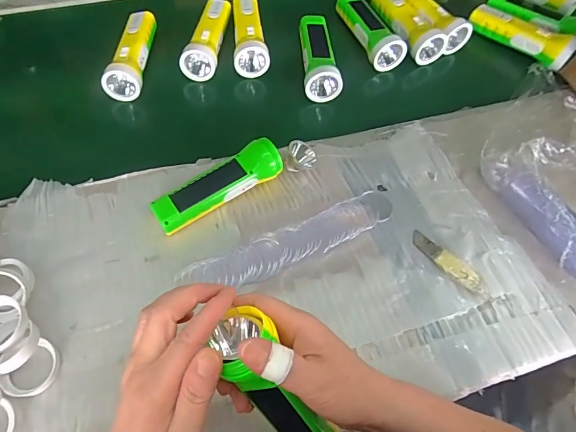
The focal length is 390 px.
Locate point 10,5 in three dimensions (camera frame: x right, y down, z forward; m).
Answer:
(-0.423, -0.320, 0.545)

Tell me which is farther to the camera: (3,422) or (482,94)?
(482,94)

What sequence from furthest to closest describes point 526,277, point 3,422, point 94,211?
point 526,277 → point 94,211 → point 3,422

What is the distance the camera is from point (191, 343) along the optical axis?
25.3cm

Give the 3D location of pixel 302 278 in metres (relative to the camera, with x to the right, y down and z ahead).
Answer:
(0.014, 0.070, 0.447)

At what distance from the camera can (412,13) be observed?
591 mm

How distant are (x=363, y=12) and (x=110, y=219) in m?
0.486

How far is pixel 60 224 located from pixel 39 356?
0.476ft

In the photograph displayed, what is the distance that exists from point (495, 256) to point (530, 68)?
28.6 cm

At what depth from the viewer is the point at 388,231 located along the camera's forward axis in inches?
19.25

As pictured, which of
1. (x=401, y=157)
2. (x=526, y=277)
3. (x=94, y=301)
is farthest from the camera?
(x=401, y=157)

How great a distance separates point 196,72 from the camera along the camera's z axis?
1.760 feet

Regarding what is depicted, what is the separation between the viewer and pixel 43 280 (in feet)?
1.284

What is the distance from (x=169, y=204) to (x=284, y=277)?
153 millimetres

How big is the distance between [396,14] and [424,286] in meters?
0.402

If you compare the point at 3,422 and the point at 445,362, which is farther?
the point at 445,362

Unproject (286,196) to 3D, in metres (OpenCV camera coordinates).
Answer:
(-0.004, -0.024, 0.485)

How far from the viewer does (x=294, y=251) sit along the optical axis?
453 millimetres

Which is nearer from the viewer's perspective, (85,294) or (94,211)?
(85,294)

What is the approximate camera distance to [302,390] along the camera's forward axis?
257 millimetres

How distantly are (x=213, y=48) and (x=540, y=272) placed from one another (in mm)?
497

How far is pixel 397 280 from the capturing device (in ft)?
1.523

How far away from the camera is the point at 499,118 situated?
1.816ft
